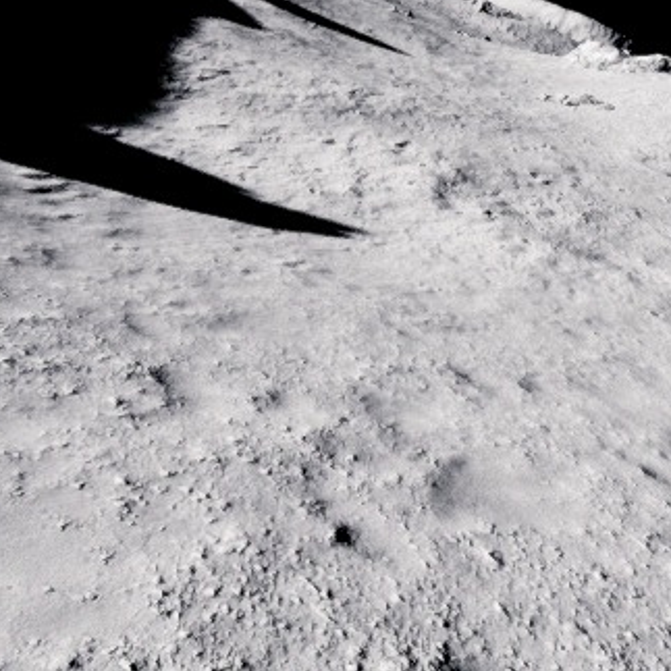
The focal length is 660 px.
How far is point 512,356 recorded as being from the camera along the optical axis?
10.3 metres

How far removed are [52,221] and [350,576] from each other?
9703 millimetres

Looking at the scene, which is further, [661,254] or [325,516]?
[661,254]

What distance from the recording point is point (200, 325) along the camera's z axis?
8.36 m

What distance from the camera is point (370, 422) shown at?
6582 mm

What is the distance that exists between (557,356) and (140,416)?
7657 millimetres

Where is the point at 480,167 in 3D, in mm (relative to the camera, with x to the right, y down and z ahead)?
(5823, -6562, 27219)

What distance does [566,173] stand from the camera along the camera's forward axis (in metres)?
29.0

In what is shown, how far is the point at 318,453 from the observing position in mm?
5676

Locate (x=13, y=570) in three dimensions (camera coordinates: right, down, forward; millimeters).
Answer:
(-1622, 1193, 3290)

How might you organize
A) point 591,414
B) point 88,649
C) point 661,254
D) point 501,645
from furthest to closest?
point 661,254, point 591,414, point 501,645, point 88,649

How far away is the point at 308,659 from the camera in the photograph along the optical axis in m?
3.21

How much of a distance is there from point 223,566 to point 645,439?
6100 mm

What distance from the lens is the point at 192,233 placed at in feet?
43.7

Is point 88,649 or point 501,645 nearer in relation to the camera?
point 88,649

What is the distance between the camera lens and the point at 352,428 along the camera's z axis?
6337 millimetres

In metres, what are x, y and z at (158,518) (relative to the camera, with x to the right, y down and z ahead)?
(-1.10, 1.15, 4.08)

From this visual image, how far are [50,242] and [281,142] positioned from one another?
16.0 m

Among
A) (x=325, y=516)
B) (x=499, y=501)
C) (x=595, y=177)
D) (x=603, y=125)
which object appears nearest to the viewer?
(x=325, y=516)

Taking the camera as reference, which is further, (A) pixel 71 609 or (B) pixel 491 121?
(B) pixel 491 121

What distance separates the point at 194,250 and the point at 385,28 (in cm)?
6164

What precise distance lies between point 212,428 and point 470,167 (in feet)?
77.0

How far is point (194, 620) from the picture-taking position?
10.7 feet
